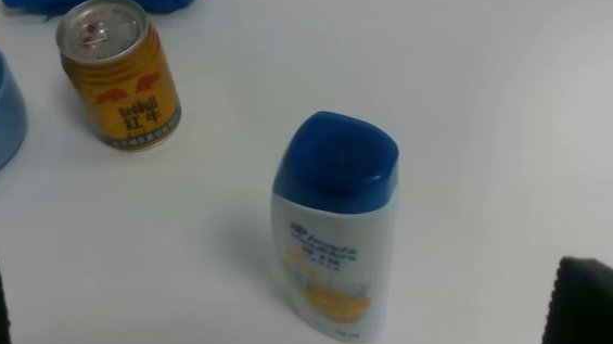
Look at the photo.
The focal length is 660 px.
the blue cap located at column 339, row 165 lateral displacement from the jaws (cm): 2.9 to the right
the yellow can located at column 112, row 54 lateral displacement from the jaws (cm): 9.2 to the left
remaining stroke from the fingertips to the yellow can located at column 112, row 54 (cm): 31.2
